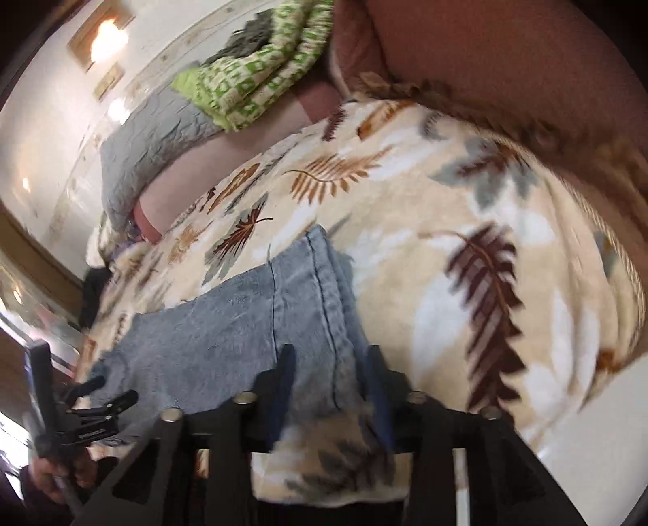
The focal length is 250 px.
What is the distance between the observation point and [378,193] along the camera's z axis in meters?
0.258

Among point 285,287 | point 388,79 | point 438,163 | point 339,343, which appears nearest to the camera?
point 339,343

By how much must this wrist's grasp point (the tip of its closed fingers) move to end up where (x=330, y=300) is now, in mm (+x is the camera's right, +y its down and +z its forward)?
(0, -26, 50)

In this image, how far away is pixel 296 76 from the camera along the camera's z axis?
18.12 inches

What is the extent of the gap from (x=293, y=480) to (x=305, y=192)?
1.138 ft

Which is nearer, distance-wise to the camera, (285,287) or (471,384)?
(471,384)

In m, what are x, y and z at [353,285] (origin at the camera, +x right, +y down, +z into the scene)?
(0.021, 0.000, 0.199)

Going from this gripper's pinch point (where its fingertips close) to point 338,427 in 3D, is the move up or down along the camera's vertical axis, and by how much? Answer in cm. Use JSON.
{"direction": "down", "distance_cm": 5.9}

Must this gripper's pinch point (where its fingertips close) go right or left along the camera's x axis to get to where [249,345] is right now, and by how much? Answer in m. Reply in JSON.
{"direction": "left", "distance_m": 0.070}

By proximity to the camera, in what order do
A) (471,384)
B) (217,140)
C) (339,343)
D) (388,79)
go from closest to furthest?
(471,384) → (339,343) → (388,79) → (217,140)

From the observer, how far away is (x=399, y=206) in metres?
0.229

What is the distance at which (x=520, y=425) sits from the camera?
95 millimetres

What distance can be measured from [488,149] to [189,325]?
1.383 feet

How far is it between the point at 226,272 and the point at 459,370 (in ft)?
1.004

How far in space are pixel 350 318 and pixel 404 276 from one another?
0.170ft

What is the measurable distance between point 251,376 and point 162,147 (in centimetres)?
74.1

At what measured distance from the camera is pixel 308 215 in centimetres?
30.1

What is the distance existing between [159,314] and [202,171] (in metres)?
0.491

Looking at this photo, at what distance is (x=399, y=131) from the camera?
0.320 m

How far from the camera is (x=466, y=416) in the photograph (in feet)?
0.221

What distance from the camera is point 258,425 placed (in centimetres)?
6.8

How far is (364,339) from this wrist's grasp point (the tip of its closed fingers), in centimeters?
4.1

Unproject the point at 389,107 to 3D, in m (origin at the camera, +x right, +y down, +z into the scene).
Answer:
(0.117, -0.344, 0.379)

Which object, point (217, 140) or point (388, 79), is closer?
point (388, 79)

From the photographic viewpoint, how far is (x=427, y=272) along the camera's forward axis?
17.2 cm

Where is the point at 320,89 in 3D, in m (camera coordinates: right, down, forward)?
(-0.021, -0.546, 0.531)
